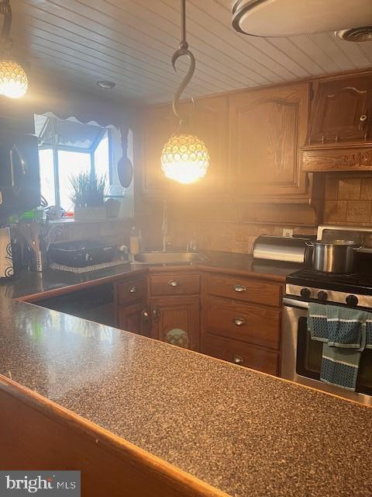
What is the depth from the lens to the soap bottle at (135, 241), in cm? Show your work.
Edge pixels: (134, 226), (134, 256)
Physical size across the line of sight ≈ 24.2 cm
Size in pixels = 256 - 226 = 30 px
Focal length ≈ 390 px
Distance = focal length · physical size / size in pixels = 390 · 24.2 / 30 = 314.6 cm
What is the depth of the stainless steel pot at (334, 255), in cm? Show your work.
Edge pixels: (307, 247), (362, 247)
Physical size across the line of sight ≈ 32.8 cm
Size in pixels = 362 - 307 = 55 px
Distance = focal length · physical size / size in pixels = 390 · 32.8 / 55 = 232.6 cm
